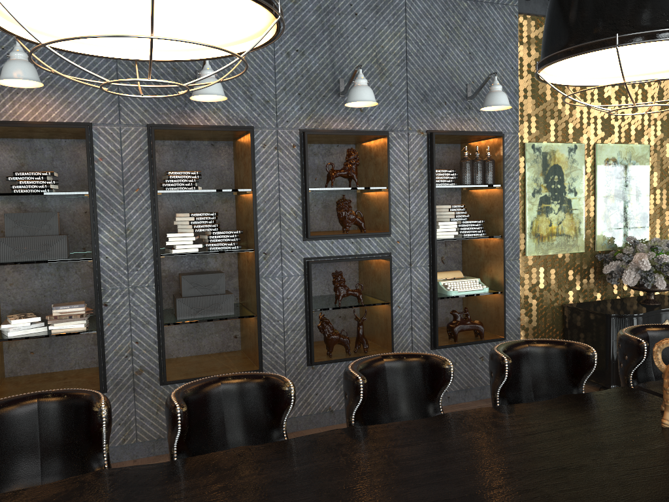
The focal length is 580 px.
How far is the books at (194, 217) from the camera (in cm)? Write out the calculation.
Endpoints: (175, 217), (218, 217)
Actual span ≈ 31.5 cm
Span in pixels = 218 - 175 = 43 px
Depth = focal length * actual span / span in pixels = 580 * 31.5 / 43 = 424.9 cm
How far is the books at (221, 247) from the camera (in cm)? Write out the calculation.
Endpoints: (205, 246), (241, 246)
Actual span ≈ 27.0 cm
Span in pixels = 241 - 205 = 36 px
Depth = focal length * actual span / span in pixels = 580 * 27.0 / 36 = 435.0 cm
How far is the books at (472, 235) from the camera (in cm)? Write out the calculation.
Endpoints: (455, 235), (486, 234)
Actual span ≈ 27.8 cm
Span in pixels = sqrt((486 - 455)^2 + (235 - 234)^2) = 31 px
Depth = focal length * actual span / span in pixels = 580 * 27.8 / 31 = 520.1 cm
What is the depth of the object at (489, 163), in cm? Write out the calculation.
Endpoints: (488, 146), (488, 185)
Actual span ≈ 34.1 cm
Span in pixels = 185 - 146 = 39 px
Depth = focal length * actual span / span in pixels = 580 * 34.1 / 39 = 507.1 cm
